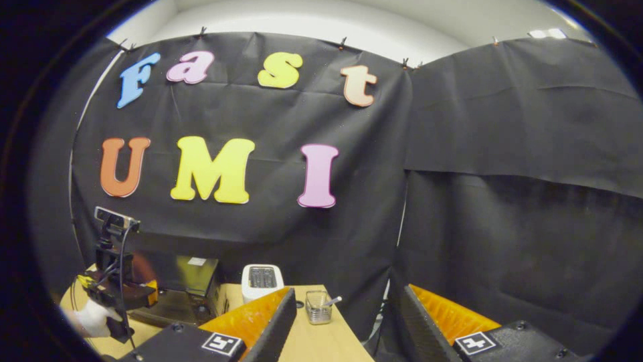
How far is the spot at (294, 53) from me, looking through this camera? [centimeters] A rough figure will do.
The spot at (294, 53) sits about 92 centimeters away.
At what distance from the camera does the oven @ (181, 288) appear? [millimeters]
384 millimeters or so.
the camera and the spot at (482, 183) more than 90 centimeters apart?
no
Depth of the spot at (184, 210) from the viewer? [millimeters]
It's roughly 781 millimeters from the lens.
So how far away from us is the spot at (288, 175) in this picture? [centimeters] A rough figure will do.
It's roughly 91 centimeters from the lens.
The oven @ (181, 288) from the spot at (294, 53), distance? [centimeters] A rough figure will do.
Somewhere around 117 centimeters.
